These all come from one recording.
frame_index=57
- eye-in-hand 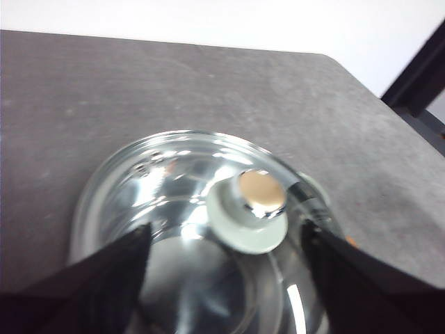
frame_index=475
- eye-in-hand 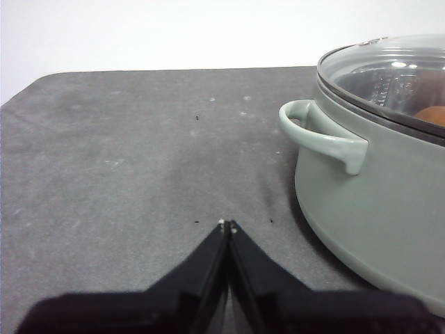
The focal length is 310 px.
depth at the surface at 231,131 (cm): 48.6
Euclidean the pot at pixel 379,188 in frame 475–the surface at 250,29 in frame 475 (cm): 62.9
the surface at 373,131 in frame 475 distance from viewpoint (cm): 19.0
